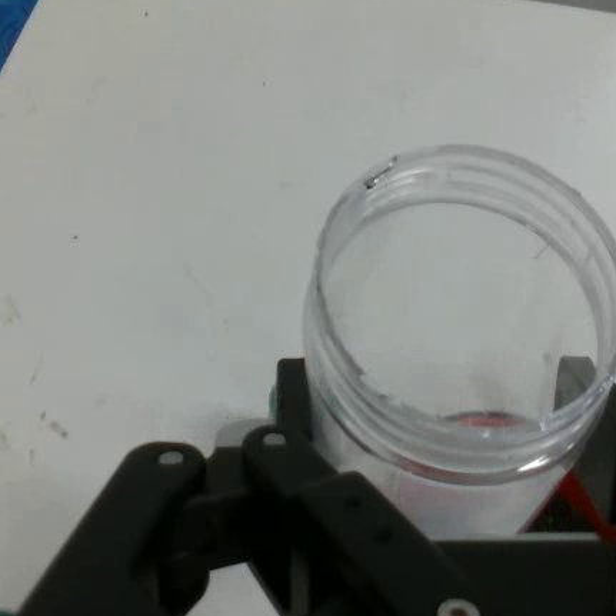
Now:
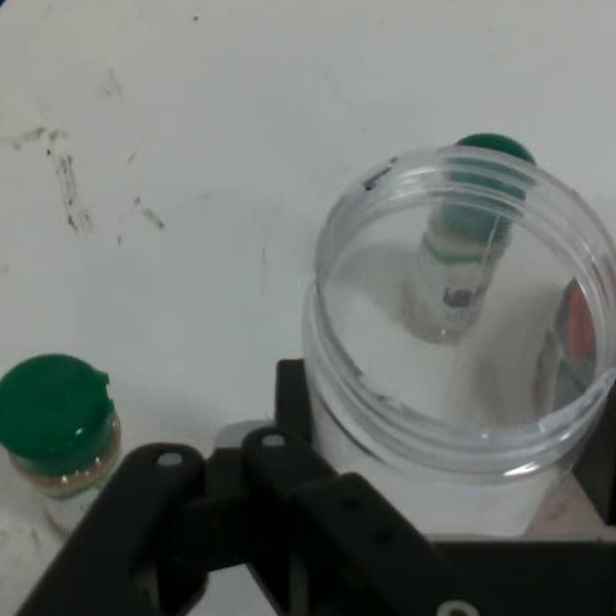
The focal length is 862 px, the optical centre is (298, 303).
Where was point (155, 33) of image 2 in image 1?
[43, 255]
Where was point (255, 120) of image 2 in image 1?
[134, 326]
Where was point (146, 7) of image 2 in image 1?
[33, 232]
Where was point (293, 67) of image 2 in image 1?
[162, 272]
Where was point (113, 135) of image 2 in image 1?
[17, 357]
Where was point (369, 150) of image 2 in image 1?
[229, 341]
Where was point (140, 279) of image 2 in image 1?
[53, 487]
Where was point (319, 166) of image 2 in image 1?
[190, 361]
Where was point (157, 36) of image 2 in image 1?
[45, 258]
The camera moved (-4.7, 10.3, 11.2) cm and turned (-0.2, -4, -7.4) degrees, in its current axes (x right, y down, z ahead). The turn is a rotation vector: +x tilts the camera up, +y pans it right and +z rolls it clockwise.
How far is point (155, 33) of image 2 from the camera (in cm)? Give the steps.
Same point in image 1: (43, 255)
Lens distortion: small
With the camera's turn undone = (43, 255) rotated by (0.2, 4, 7.4) degrees = (115, 225)
Disparity in y = 225 − 33 = 192 px
Pixels from centre = 225 − 303 = -78 px
Depth = (focal length × move down − pixels from centre × move ahead) / disparity = (862 × 10.3 − (-78) × 11.2) / 192 = (8878.6 − (-873.6)) / 192 = 9752.2 / 192 = 50.8 cm
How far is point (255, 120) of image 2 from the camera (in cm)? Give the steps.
Same point in image 1: (134, 326)
Lens distortion: small
With the camera's turn undone = (134, 326) rotated by (0.2, 4, 7.4) degrees = (194, 306)
Disparity in y = 306 − 120 = 186 px
Pixels from centre = 306 − 303 = 3 px
Depth = (focal length × move down − pixels from centre × move ahead) / disparity = (862 × 10.3 − 3 × 11.2) / 186 = (8878.6 − 33.6) / 186 = 8845 / 186 = 47.6 cm
